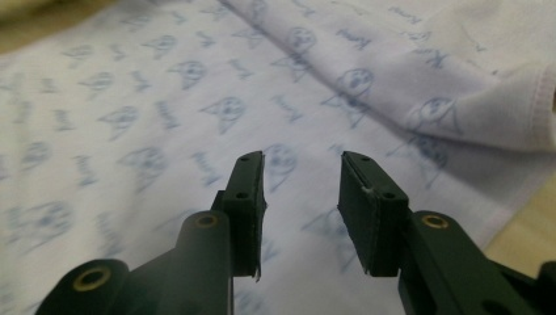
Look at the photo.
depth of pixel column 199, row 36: 10.0 inches
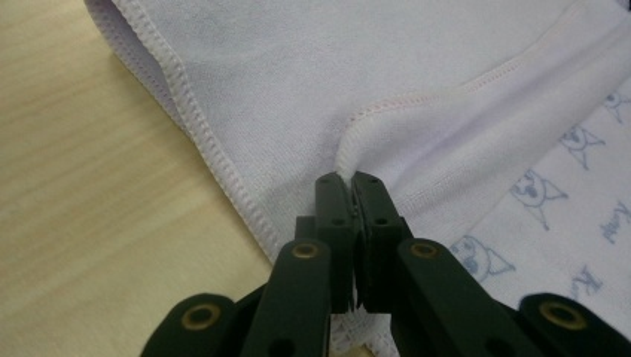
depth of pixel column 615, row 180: 6.9 inches
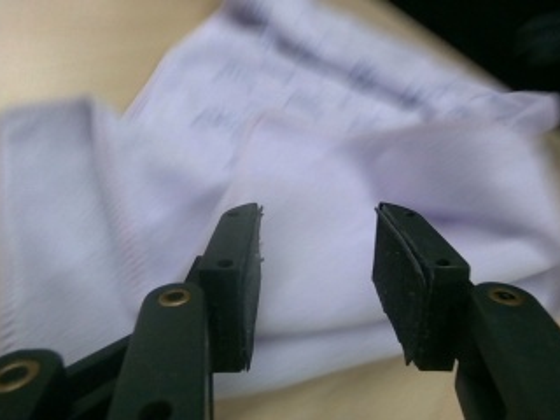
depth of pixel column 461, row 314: 2.9 inches
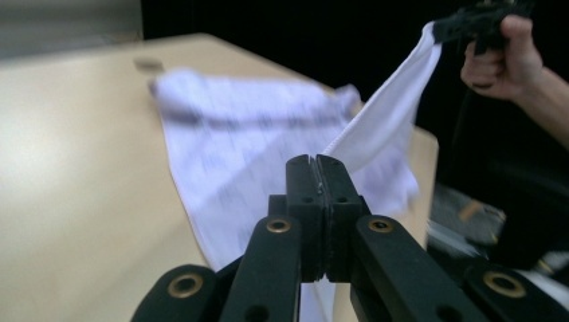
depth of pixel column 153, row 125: 15.2 inches
